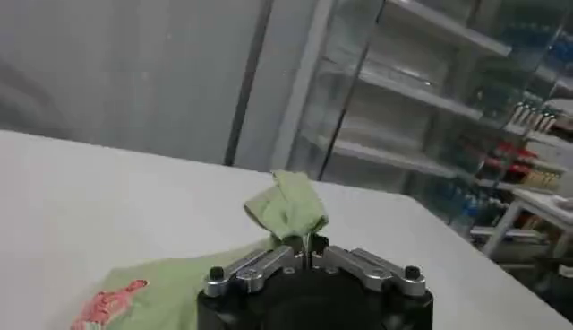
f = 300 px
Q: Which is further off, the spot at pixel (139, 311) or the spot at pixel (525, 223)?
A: spot at pixel (525, 223)
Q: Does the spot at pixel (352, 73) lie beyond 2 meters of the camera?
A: Nope
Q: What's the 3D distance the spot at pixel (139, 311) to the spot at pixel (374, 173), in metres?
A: 1.88
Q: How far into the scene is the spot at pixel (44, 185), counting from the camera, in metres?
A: 0.42
